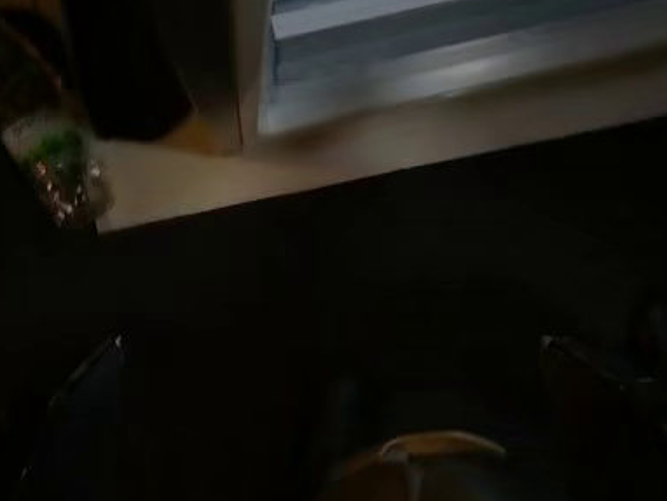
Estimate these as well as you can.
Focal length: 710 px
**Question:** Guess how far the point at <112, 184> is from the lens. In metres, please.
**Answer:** Roughly 0.658 m.

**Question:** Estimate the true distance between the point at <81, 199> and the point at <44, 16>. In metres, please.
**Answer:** Around 0.176 m, point to point.

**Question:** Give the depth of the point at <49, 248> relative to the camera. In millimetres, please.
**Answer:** Somewhere near 655 mm.

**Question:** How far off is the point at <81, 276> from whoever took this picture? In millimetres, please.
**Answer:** Looks like 661 mm.

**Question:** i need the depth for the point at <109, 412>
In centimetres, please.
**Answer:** 9.8 cm, roughly.

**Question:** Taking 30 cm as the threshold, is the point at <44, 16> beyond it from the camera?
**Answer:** yes

